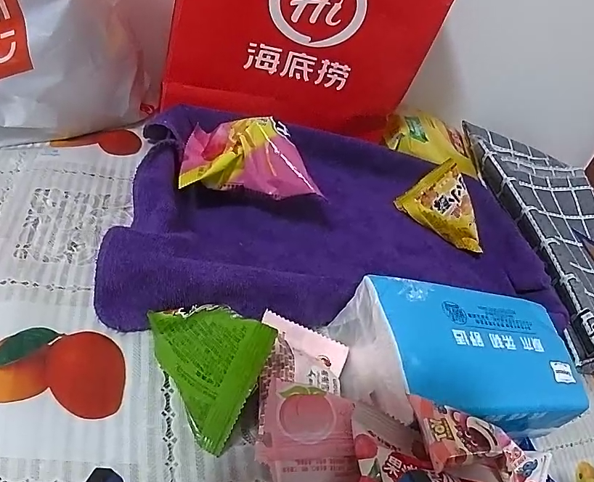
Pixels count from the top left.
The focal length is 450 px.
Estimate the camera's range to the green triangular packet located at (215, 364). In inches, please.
7.0 in
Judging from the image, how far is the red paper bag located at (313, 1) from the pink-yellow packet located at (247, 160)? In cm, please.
17.1 cm
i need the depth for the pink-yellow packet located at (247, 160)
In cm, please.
30.4 cm
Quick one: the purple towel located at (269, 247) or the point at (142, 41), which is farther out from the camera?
the point at (142, 41)
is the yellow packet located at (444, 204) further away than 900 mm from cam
no
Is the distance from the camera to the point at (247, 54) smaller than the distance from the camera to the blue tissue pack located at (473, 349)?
no
